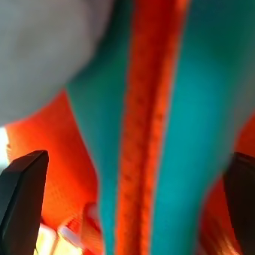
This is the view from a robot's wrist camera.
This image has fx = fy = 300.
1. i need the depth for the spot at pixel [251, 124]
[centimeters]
10.5 centimeters
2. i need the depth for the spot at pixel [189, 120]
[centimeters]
8.4 centimeters
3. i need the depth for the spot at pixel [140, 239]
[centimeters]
10.3 centimeters
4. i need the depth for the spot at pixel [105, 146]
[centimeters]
9.8 centimeters
